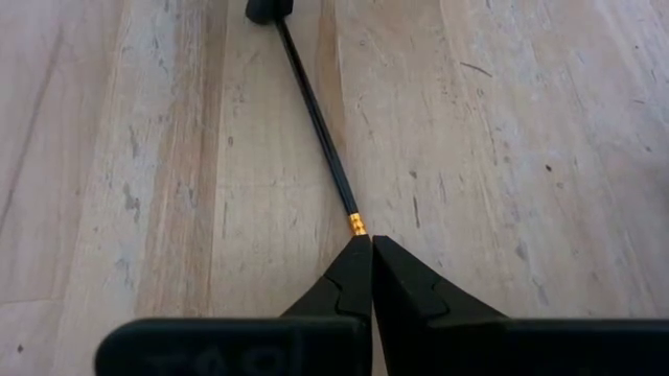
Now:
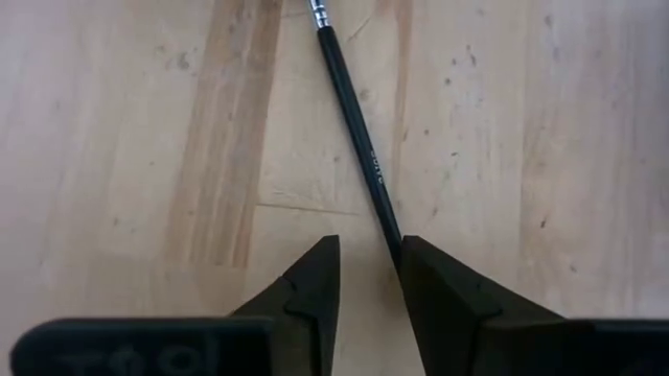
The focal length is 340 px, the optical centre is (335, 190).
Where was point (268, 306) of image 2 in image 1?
on the gripper
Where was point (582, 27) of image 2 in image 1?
[562, 238]
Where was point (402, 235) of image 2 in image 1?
on the gripper
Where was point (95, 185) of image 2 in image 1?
out of view
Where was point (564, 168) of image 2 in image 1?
out of view
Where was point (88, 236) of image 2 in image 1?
out of view
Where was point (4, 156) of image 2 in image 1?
out of view
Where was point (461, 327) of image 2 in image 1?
on the gripper
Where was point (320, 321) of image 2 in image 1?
on the gripper
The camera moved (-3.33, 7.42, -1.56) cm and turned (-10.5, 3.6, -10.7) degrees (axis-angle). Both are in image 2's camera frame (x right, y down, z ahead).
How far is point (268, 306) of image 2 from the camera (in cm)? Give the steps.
Match in image 1: it moves with the camera, so can't triangulate
Depth by eye ≈ 6.2 cm
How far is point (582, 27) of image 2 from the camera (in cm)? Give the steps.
Match in image 1: (562, 238)
Lens distortion: small
With the camera's turn undone = (562, 238) rotated by (10.5, -3.6, 10.7) degrees = (522, 212)
Shift in y = 212 − 27 = 185 px
Pixels from centre = 212 − 190 = 22 px
Depth = (focal length × move down − pixels from centre × move ahead) / shift = (340 × 7.42 − 22 × (-1.56)) / 185 = (2522.8 − (-34.32)) / 185 = 2557.12 / 185 = 13.8 cm
